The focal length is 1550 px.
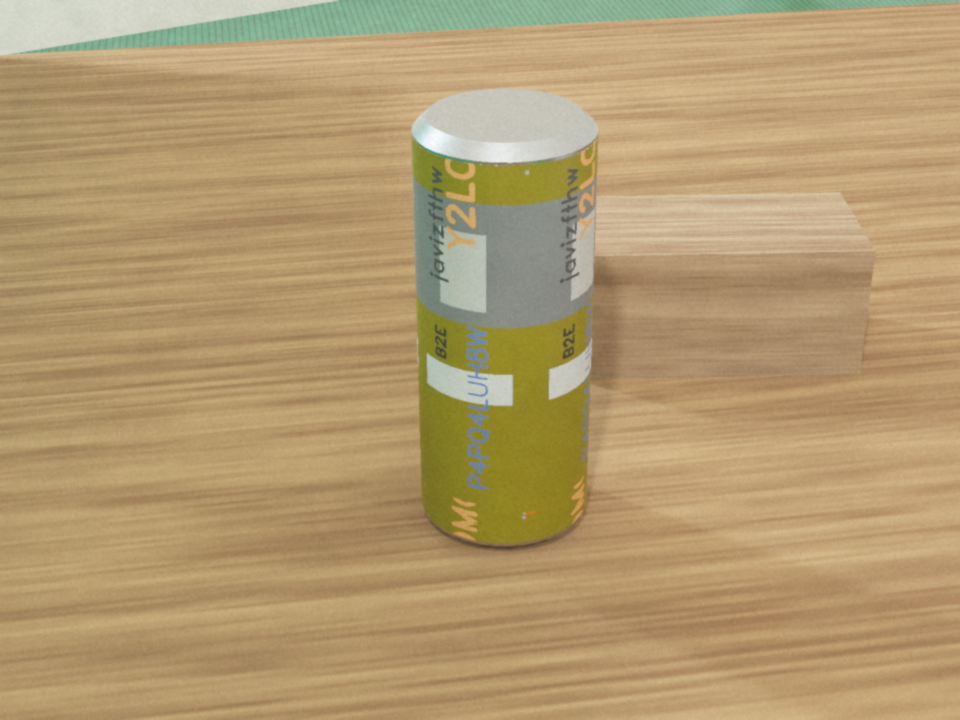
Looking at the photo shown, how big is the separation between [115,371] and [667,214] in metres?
0.216

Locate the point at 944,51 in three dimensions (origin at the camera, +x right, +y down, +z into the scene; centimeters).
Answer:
(27.7, -18.4, 92.3)

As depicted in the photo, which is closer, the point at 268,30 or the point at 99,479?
the point at 99,479

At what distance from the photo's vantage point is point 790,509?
50.1 cm

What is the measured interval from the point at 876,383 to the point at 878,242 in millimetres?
129

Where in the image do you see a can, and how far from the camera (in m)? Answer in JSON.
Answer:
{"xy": [504, 312], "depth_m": 0.439}

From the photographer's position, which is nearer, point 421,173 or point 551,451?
point 421,173

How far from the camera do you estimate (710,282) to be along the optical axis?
559 mm

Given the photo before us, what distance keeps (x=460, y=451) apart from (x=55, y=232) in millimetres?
309

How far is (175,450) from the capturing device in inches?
21.05

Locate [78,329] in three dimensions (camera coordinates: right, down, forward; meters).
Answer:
(-0.159, -0.012, 0.615)

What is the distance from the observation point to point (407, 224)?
70.3 centimetres

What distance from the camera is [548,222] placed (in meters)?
0.428

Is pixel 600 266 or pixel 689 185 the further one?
pixel 689 185

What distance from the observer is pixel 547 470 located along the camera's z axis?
0.468 m

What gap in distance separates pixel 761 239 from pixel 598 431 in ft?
0.309

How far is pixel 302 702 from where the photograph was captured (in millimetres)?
421

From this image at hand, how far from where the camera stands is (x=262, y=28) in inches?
119.59
